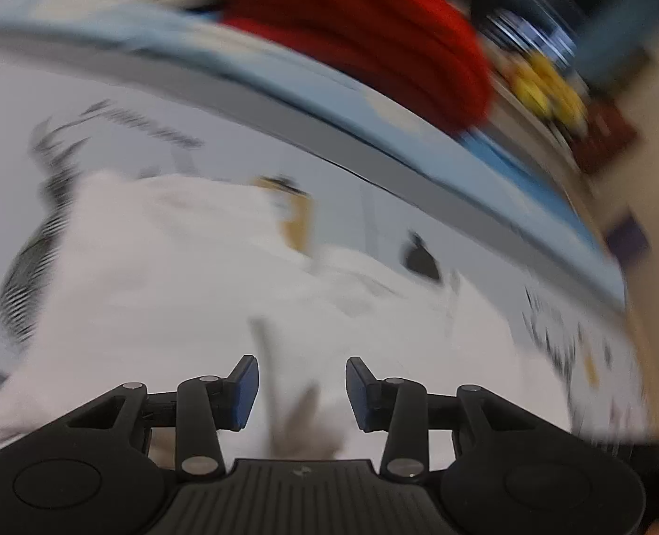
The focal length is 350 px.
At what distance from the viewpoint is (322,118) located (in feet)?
1.486

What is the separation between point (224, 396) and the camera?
0.322ft

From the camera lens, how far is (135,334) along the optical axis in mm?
187

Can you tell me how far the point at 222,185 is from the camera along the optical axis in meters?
0.293

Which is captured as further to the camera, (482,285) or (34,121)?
(482,285)

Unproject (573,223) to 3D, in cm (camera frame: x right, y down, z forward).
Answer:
(82.0, -15.5, 95.8)

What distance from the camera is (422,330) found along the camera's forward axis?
31.8 cm

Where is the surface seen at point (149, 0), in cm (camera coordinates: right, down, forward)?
(-28.5, -45.0, 39.3)

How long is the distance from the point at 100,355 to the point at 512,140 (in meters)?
1.351

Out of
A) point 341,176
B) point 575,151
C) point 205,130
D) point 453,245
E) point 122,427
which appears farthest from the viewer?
point 575,151

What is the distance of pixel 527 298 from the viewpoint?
484 mm

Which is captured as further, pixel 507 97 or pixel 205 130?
pixel 507 97

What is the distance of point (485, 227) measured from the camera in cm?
53.3

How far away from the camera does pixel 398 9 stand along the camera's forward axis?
0.453 metres

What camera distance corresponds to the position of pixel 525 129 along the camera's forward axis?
113.0 cm

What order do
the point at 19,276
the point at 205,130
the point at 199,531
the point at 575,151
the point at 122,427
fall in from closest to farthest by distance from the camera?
the point at 199,531 < the point at 122,427 < the point at 19,276 < the point at 205,130 < the point at 575,151

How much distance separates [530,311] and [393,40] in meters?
0.497

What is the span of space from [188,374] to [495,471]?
7.18 inches

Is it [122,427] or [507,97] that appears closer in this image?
[122,427]

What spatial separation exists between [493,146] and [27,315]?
3.343 ft

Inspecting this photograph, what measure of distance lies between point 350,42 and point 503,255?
44.8 centimetres

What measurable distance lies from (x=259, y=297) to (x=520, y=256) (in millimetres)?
498

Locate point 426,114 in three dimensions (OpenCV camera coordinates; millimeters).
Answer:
(198, -306, 635)
